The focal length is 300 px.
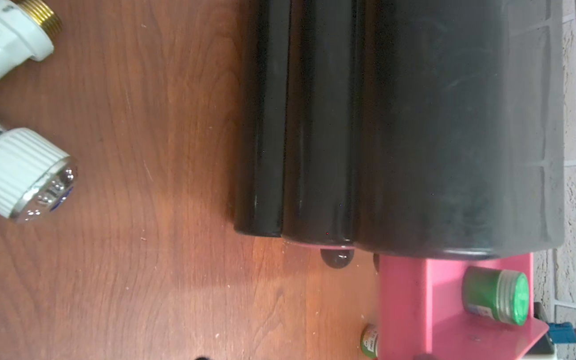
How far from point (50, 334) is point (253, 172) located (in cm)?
14.1

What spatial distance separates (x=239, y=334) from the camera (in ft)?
0.79

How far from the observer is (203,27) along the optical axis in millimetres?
239

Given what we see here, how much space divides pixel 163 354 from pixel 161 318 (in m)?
0.02

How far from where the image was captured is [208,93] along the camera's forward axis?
0.782ft

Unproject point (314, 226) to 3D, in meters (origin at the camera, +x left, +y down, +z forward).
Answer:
(-0.015, 0.024, 0.161)

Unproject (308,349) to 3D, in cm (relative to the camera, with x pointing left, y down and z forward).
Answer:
(-2.1, 15.6, 28.5)

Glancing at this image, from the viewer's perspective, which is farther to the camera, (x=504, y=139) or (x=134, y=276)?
(x=134, y=276)

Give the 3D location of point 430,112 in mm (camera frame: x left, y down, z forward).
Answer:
(-56, -25, 112)

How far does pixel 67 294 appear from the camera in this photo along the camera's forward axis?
0.592 ft

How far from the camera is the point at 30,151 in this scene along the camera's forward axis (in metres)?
0.15

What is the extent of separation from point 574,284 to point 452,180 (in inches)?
25.84

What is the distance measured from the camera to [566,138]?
0.53 metres

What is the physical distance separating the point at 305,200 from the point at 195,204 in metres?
0.10

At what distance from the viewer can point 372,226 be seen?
0.415ft

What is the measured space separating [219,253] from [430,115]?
181 mm

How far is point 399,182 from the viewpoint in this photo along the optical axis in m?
0.12

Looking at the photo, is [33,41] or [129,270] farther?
[129,270]

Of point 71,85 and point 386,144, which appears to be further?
point 71,85

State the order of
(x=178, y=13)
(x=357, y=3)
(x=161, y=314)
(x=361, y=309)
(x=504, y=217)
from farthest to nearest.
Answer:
(x=361, y=309) > (x=178, y=13) > (x=161, y=314) > (x=357, y=3) > (x=504, y=217)

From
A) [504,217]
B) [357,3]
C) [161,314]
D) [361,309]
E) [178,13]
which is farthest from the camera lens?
[361,309]

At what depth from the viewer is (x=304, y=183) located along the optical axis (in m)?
0.17
